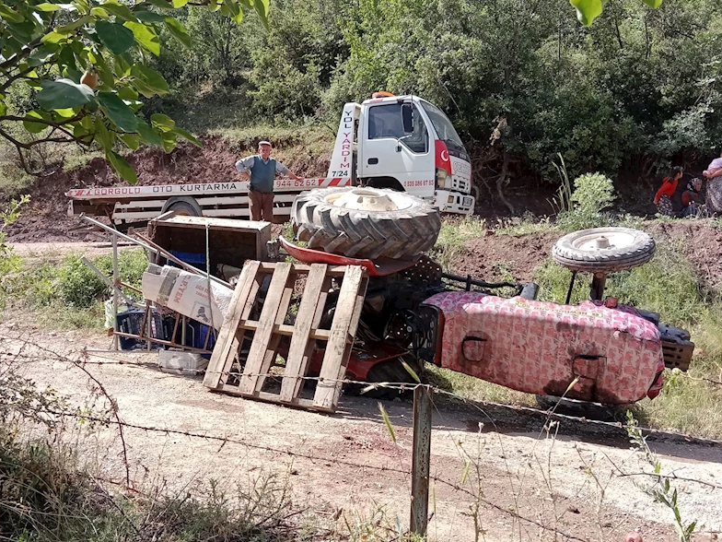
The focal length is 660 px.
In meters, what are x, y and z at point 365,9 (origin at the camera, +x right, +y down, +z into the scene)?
(0.13, -8.20, 20.72)

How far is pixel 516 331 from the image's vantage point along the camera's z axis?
5.11 m

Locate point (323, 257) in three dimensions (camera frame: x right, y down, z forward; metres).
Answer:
(-0.32, -0.12, 5.74)

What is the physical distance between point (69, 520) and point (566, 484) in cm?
271

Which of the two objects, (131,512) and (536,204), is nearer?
(131,512)

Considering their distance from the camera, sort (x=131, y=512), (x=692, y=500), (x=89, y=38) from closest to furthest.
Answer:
(x=89, y=38)
(x=131, y=512)
(x=692, y=500)

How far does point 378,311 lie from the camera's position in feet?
19.4

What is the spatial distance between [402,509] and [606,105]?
52.9ft

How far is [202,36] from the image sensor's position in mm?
28071

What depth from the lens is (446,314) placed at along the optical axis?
17.5ft

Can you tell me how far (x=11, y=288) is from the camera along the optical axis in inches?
156

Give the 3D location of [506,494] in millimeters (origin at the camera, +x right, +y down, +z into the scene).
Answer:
(819, 1252, 3694)

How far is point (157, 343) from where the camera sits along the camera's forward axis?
6.74 m

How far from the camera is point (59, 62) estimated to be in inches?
92.0

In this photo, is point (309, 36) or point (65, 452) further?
point (309, 36)

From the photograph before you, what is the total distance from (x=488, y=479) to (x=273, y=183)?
673cm

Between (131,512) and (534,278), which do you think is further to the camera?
(534,278)

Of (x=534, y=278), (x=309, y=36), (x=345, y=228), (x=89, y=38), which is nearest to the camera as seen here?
(x=89, y=38)

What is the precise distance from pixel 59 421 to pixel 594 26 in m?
19.1

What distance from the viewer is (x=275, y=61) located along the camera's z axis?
24.4 meters

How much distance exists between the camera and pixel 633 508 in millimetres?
3668

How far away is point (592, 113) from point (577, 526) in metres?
15.6

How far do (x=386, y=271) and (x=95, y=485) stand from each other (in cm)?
306
